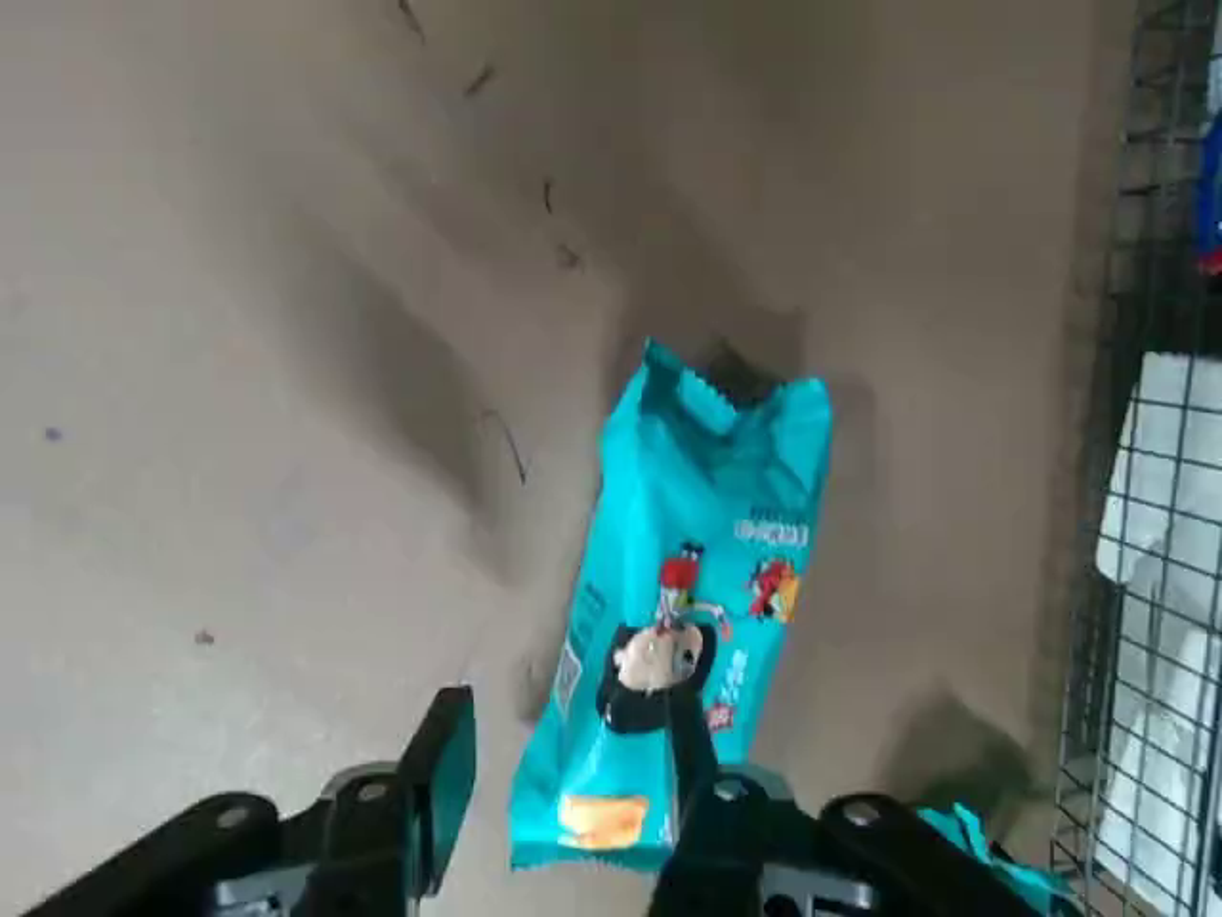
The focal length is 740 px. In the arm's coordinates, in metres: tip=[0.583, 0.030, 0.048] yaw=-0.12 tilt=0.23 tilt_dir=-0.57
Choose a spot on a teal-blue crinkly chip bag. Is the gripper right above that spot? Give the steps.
Teal-blue crinkly chip bag: at (680, 639)
Spot straight below the gripper: (557, 668)
Gap right in the image ≈ 0.026 m
Gap up in the image ≈ 0.012 m
Image right, in the arm's axes = (cos(yaw), sin(yaw)) = (cos(-0.12), sin(-0.12)) = (0.993, -0.120)
Image up, in the arm's axes = (-sin(yaw), cos(yaw)) = (0.120, 0.993)
Move = gap right × image right + gap up × image up = 0.026 × (0.993, -0.120) + 0.012 × (0.120, 0.993) = (0.027, 0.009) m
Goal = tip + move = (0.583, 0.030) + (0.027, 0.009) = (0.610, 0.039) m
Length of the move = √(0.027² + 0.009²) = 0.028 m
Lined up (within 0.02 m)? 0.028 ≥ 0.02, so no
